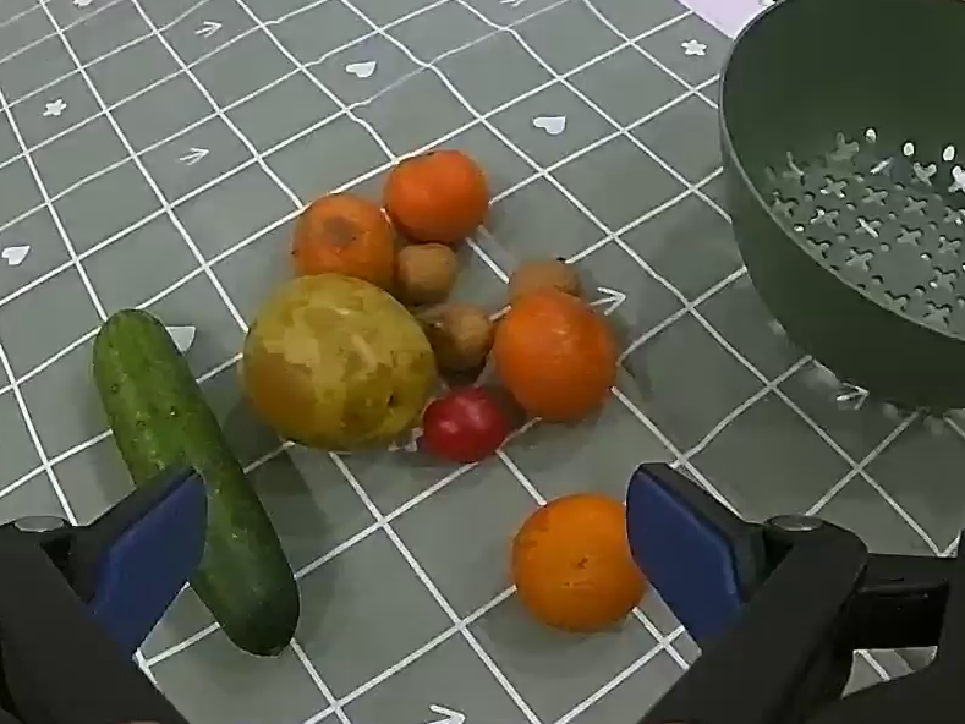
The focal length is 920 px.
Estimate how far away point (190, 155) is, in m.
0.44
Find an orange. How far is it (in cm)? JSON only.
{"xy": [576, 576], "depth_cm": 26.3}
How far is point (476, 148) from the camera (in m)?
0.42
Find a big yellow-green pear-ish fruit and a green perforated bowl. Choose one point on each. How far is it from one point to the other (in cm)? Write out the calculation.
Big yellow-green pear-ish fruit: at (338, 366), depth ≈ 29.4 cm
Green perforated bowl: at (949, 212), depth ≈ 37.7 cm
Gap in the image plane ≈ 28.2 cm
Depth gap = 37.7 − 29.4 = 8.3 cm
Total distance = √(gap in the image plane² + depth gap²) = √(28.2² + 8.3²) = 29.4 cm
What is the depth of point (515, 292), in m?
0.35
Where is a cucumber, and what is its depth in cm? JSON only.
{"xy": [154, 405], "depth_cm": 31.4}
